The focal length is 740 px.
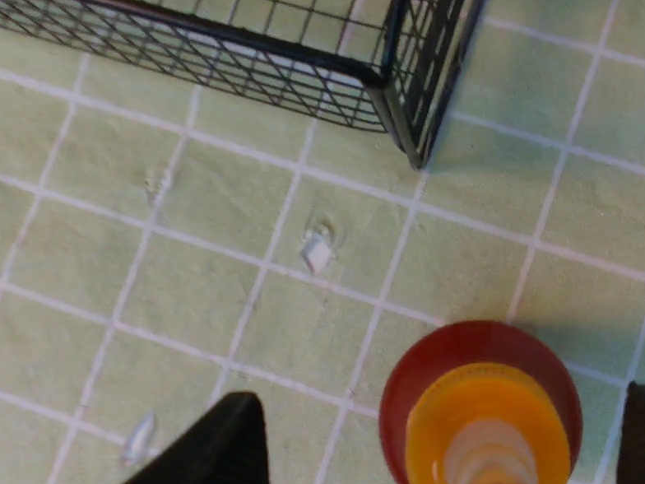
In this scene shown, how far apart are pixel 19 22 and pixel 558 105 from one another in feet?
0.739

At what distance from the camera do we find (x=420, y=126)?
0.258 meters

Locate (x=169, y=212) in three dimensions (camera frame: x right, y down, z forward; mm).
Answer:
(-61, -12, 313)

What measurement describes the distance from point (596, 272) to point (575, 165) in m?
0.043

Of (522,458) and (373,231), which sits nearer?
(522,458)

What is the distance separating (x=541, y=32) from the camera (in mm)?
293

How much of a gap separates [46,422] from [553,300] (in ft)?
0.675

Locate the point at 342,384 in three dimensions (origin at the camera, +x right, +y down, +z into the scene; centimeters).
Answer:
(0.8, 5.5, 29.0)

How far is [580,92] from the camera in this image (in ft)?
0.938

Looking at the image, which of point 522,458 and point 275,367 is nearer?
point 522,458

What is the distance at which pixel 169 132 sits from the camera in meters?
0.318

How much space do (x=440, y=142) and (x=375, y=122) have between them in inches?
1.07

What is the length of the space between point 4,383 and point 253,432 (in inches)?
9.45

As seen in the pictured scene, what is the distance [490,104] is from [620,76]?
5.2 cm

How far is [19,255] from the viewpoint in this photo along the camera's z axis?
12.77 inches

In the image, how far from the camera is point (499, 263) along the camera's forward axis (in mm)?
283

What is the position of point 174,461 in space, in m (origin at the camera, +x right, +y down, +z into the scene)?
(-0.018, 0.027, 0.095)

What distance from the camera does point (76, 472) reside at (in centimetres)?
30.8

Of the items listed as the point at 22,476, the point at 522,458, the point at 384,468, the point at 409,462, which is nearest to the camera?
the point at 522,458

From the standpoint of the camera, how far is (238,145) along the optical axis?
31.1cm

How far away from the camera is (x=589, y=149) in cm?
28.2

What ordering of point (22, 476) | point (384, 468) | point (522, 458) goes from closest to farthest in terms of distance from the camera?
1. point (522, 458)
2. point (384, 468)
3. point (22, 476)

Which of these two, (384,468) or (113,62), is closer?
(384,468)
